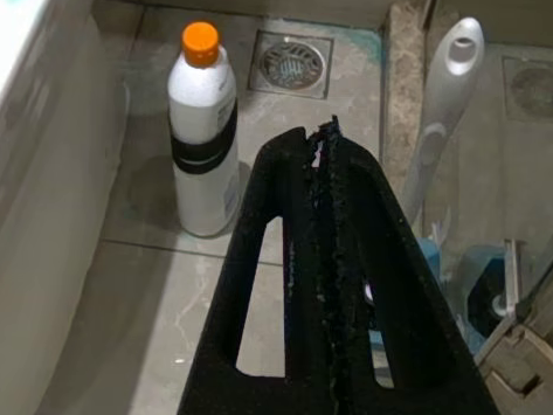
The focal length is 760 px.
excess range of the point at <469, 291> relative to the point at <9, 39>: 103 millimeters.
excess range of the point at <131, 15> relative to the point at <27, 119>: 557 millimeters.
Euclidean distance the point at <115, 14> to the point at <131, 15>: 23 millimeters.
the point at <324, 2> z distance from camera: 987 millimeters.
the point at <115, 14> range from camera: 1011 millimeters.
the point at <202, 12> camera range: 1017 millimeters.
